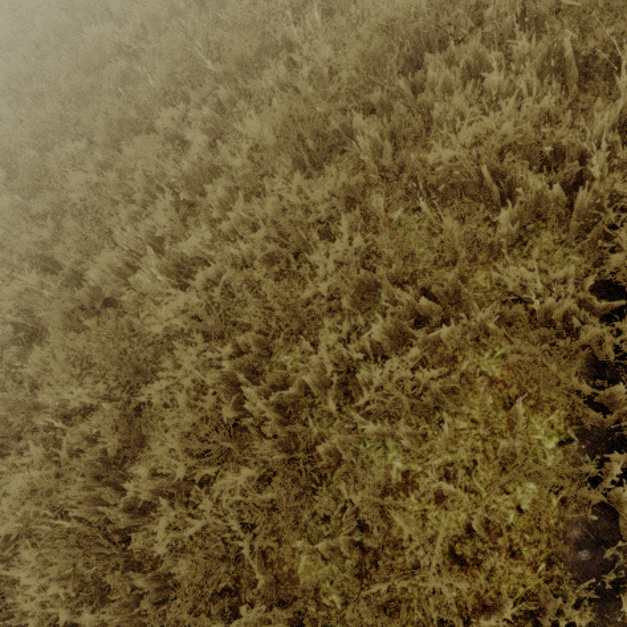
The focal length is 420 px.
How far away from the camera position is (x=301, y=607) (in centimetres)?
260

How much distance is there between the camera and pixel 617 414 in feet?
7.32

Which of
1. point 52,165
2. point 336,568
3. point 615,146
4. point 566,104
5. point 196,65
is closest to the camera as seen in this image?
point 336,568

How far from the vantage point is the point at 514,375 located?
2.68 metres

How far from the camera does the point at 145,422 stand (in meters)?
3.80

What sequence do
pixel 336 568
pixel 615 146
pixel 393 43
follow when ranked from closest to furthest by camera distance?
pixel 336 568 < pixel 615 146 < pixel 393 43

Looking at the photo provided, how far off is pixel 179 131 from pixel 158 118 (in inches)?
10.1

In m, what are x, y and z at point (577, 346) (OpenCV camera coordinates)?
(1.46, 0.19, 2.30)

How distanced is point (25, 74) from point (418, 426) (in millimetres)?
8594

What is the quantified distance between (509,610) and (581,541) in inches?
22.5

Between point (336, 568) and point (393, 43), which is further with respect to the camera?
point (393, 43)

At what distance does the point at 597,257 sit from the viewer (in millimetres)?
2528

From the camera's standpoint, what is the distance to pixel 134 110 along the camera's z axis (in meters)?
5.30

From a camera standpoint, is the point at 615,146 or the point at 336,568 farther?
the point at 615,146

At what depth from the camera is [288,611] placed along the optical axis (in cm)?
233

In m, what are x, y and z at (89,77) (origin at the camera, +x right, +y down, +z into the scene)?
(-2.97, -3.11, 6.02)

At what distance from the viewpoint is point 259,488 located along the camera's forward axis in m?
2.99

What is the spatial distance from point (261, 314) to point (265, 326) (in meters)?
0.10

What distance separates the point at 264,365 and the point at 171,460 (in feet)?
3.53

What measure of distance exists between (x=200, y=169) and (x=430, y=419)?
11.8 feet

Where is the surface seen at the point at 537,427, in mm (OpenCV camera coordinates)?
(1368, 702, 2499)

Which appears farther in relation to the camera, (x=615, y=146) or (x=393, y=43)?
(x=393, y=43)

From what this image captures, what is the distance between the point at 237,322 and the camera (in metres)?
3.85
